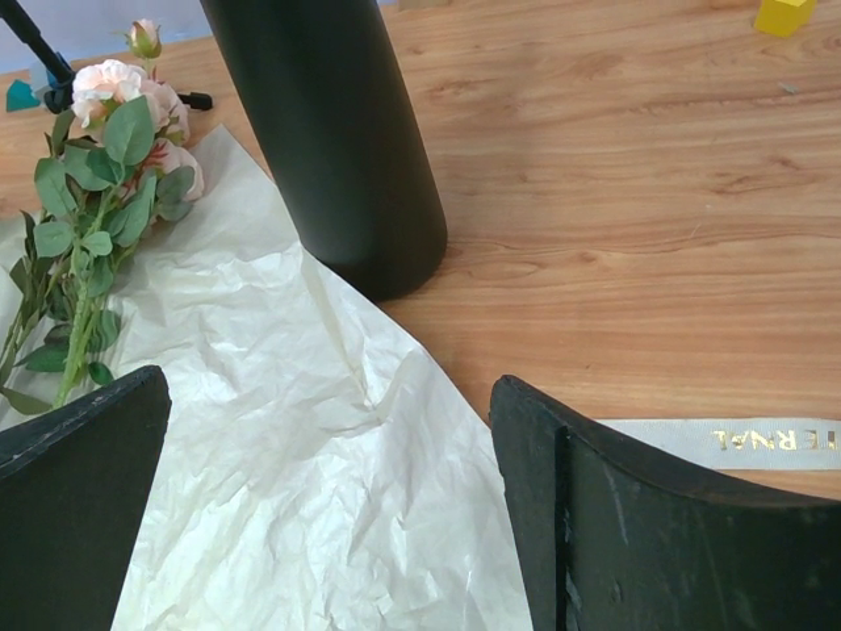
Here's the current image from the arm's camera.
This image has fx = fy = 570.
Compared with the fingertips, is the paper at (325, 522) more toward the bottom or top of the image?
bottom
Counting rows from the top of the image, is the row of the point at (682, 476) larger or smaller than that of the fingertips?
larger
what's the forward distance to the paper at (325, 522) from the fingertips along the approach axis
about 2.3 cm
